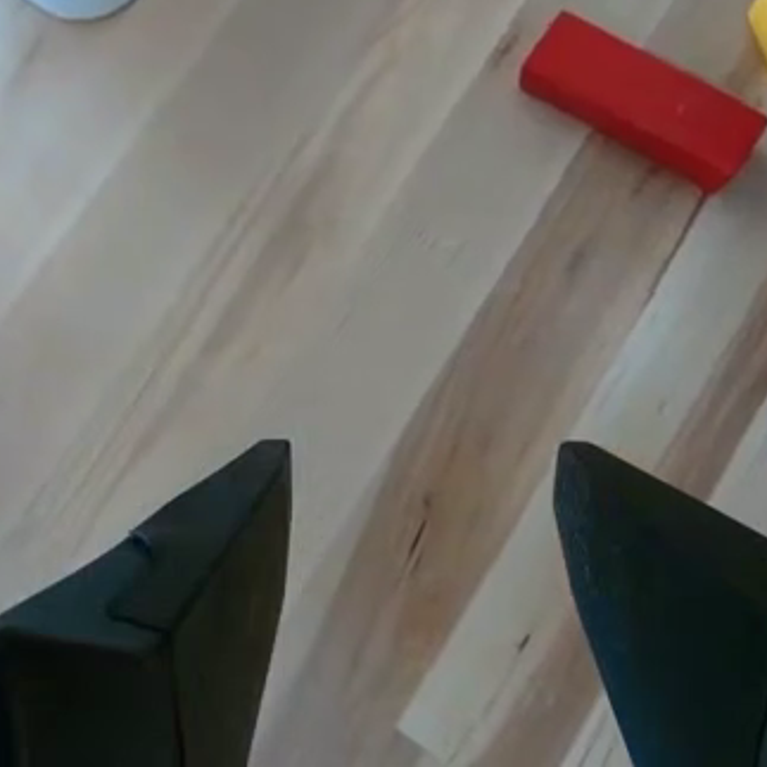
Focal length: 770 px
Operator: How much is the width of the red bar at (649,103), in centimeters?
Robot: roughly 3 cm
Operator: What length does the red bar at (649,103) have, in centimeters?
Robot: roughly 8 cm
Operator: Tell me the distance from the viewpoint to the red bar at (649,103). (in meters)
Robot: roughly 0.24 m
